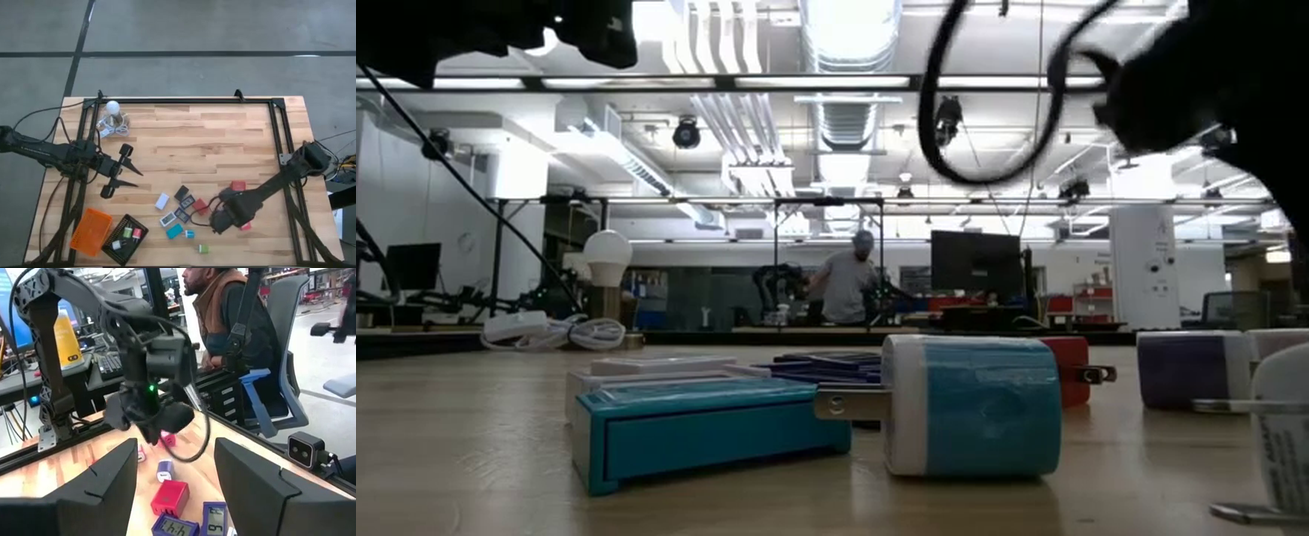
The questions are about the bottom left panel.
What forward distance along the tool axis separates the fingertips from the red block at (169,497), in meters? 0.212 meters.
